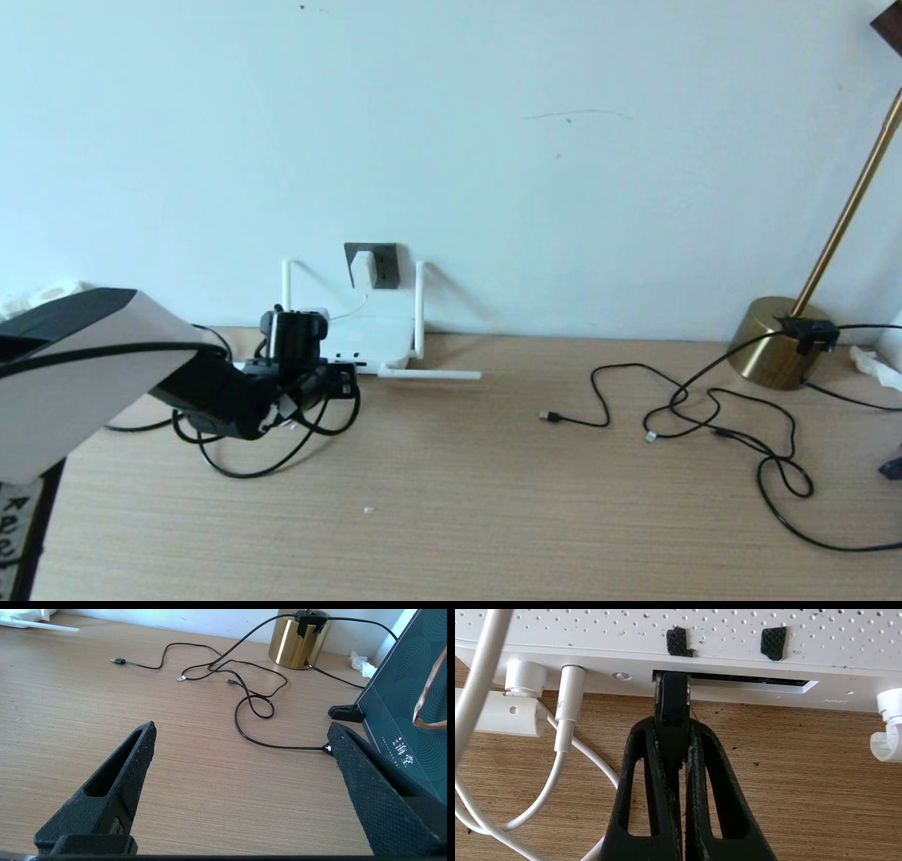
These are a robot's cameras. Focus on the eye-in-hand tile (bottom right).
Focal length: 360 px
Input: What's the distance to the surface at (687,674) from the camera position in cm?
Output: approximately 13.0cm
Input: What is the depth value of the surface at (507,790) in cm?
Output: approximately 14.8cm
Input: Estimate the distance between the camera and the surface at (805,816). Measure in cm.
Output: approximately 15.6cm
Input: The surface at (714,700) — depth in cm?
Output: approximately 15.8cm
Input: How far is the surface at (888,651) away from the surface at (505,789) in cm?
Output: approximately 15.9cm
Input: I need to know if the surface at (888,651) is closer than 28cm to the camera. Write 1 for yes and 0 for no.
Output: 1
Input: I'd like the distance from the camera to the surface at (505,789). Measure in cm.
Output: approximately 14.9cm
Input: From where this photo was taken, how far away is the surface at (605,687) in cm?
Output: approximately 14.9cm
